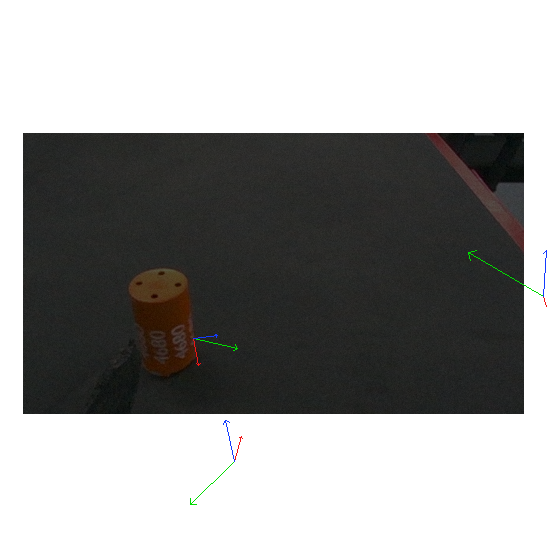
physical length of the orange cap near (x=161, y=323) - 9 cm
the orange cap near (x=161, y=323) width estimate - 4 cm
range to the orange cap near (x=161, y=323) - 36 cm
